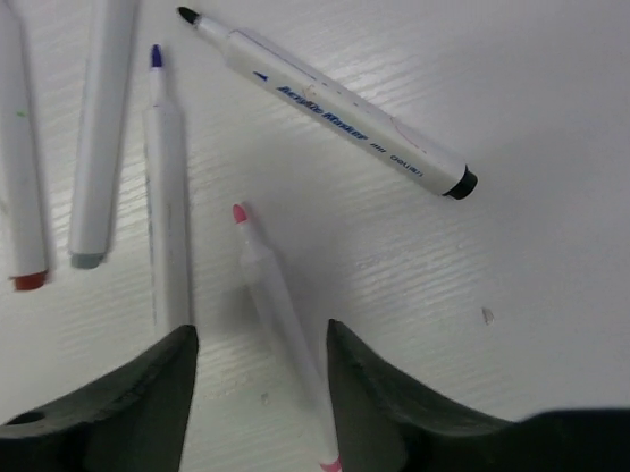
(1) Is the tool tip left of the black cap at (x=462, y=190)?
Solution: Yes.
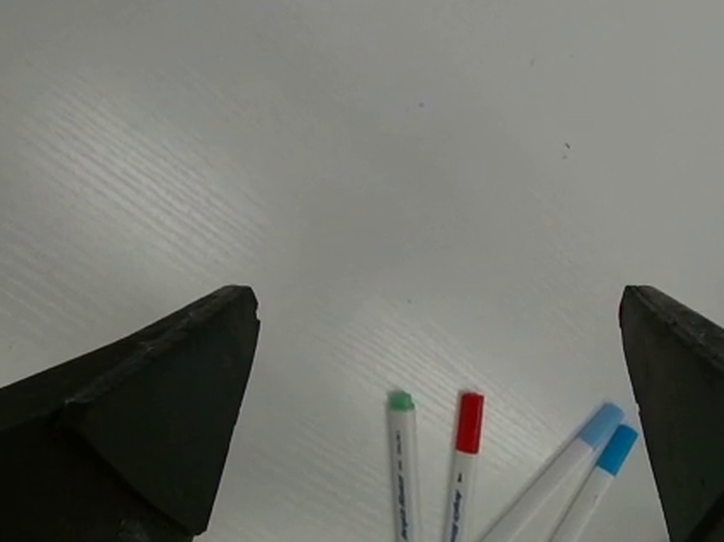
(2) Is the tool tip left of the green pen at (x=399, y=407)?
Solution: No.
